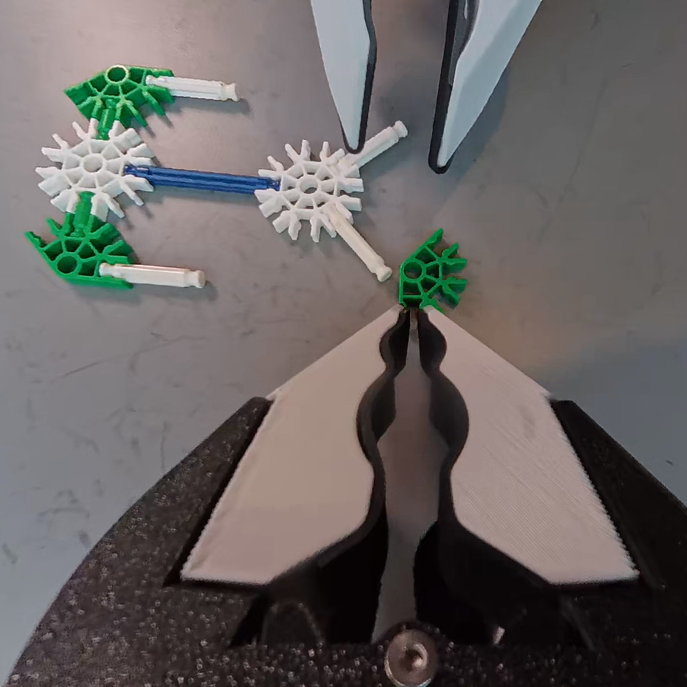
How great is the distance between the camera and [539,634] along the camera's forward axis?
53mm

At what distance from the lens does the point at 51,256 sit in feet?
0.591

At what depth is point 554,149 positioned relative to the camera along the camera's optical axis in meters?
0.176

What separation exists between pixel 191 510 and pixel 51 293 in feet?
0.440

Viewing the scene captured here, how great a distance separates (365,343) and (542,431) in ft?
0.158

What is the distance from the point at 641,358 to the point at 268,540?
144mm

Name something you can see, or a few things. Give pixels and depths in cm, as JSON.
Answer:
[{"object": "counter", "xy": [648, 164], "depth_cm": 17.0}]

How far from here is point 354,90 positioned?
0.135m

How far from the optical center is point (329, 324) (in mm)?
168

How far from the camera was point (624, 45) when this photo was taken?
18.4cm

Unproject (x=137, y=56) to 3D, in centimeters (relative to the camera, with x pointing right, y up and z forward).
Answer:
(-7.7, 11.1, 20.3)

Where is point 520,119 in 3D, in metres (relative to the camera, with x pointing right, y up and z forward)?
(0.071, 0.089, 0.180)

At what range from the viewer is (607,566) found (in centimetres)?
5.9

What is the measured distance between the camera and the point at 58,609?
66 mm
